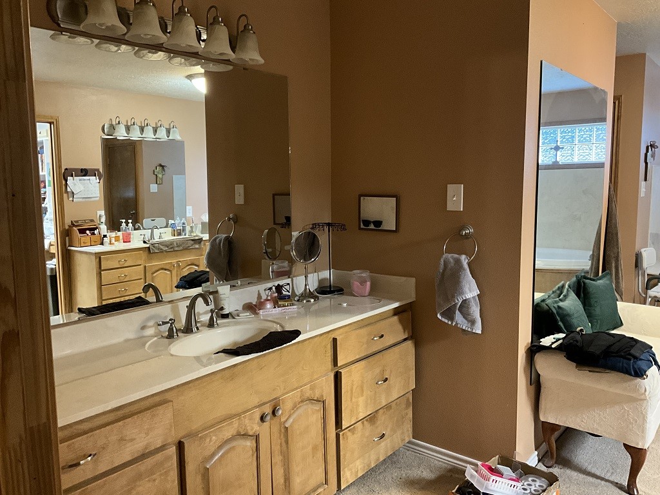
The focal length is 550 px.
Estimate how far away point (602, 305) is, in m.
3.262
